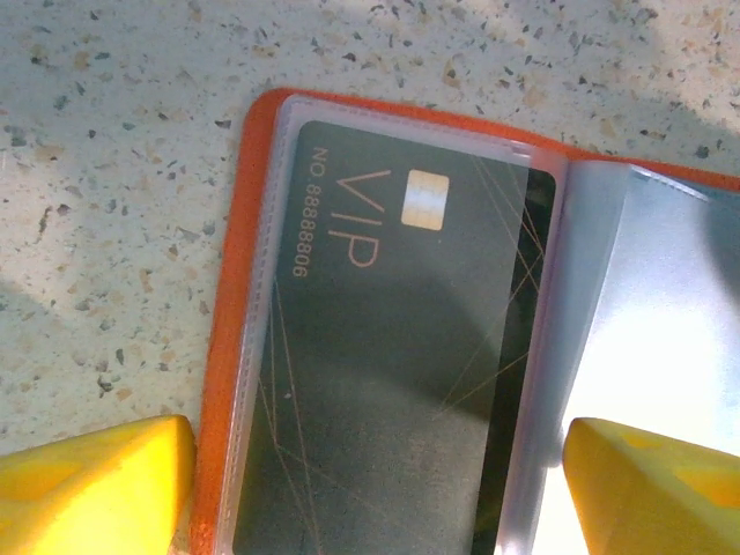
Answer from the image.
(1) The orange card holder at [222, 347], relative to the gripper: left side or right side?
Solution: left
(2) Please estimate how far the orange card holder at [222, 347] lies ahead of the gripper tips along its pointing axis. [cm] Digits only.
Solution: 0.5
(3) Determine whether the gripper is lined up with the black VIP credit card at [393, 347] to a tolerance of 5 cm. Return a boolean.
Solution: true
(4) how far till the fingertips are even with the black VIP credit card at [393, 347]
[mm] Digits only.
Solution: 6
